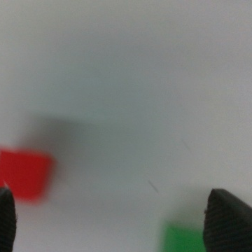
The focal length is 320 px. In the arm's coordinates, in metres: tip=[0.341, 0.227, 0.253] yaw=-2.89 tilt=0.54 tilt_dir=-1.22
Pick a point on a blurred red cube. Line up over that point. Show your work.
Blurred red cube: pixel (20, 172)
Spot straight below the gripper: (111, 192)
Offset right in the picture ≈ -0.084 m
Offset up in the picture ≈ 0.019 m
Picture right, in the arm's axes = (cos(yaw), sin(yaw)) = (cos(-2.89), sin(-2.89)) = (-0.969, -0.249)
Picture up, in the arm's axes = (-sin(yaw), cos(yaw)) = (0.249, -0.969)
Move = offset right × picture right + offset up × picture up = -0.084 × (-0.969, -0.249) + 0.019 × (0.249, -0.969) = (0.086, 0.003) m
Goal = tip + move = (0.341, 0.227) + (0.086, 0.003) = (0.427, 0.230) m
Length of the move = √(0.086² + 0.003²) = 0.086 m
Lined up already (within 0.02 m)? 0.086 ≥ 0.02, so no
